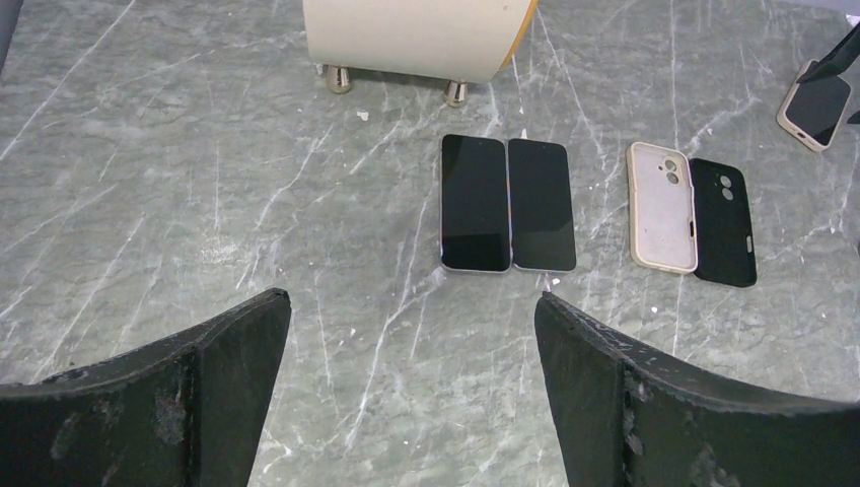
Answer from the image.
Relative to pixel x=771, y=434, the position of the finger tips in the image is higher.
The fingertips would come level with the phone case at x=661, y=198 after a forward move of 27.7 centimeters.
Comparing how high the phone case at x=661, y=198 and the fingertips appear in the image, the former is higher.
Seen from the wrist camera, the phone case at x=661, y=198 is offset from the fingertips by 26.8 centimeters to the right.
